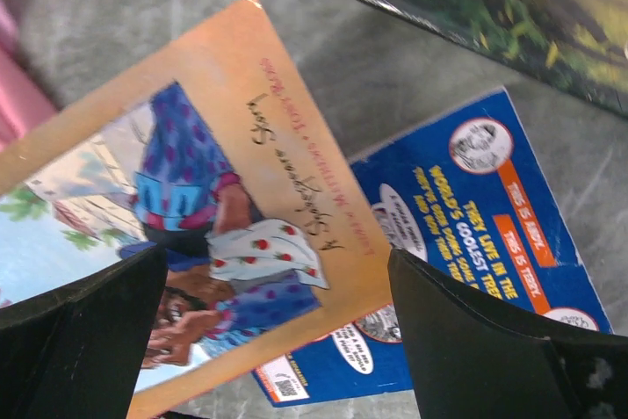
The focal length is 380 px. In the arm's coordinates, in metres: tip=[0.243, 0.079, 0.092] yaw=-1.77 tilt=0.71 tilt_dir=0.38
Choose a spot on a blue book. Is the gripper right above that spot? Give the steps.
Blue book: at (473, 217)
Where the gripper would land: (277, 253)
Error right in the picture ~ 0.069 m
Error up in the picture ~ 0.008 m
Picture right, in the arm's axes = (cos(yaw), sin(yaw)) = (cos(-1.77), sin(-1.77)) = (-0.198, -0.980)
Picture up, in the arm's axes = (-sin(yaw), cos(yaw)) = (0.980, -0.198)
Move = error right * picture right + error up * picture up = 0.069 * (-0.198, -0.980) + 0.008 * (0.980, -0.198) = (-0.006, -0.069) m
Target = tip + move = (0.243, 0.079) + (-0.006, -0.069) = (0.237, 0.010) m
Distance to move = sqrt((-0.006)**2 + (-0.069)**2) = 0.069 m
Lined up (within 0.02 m)? 0.069 >= 0.02, so no
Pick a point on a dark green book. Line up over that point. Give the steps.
Dark green book: at (544, 41)
Where the gripper would land: (277, 253)
Error right in the picture ~ 0.085 m
Error up in the picture ~ 0.080 m
Picture right, in the arm's axes = (cos(yaw), sin(yaw)) = (cos(-1.77), sin(-1.77)) = (-0.198, -0.980)
Picture up, in the arm's axes = (-sin(yaw), cos(yaw)) = (0.980, -0.198)
Move = error right * picture right + error up * picture up = 0.085 * (-0.198, -0.980) + 0.080 * (0.980, -0.198) = (0.062, -0.099) m
Target = tip + move = (0.243, 0.079) + (0.062, -0.099) = (0.305, -0.020) m
Distance to move = sqrt(0.062**2 + (-0.099)**2) = 0.117 m
Lined up before the move (within 0.02 m)? 0.117 >= 0.02, so no
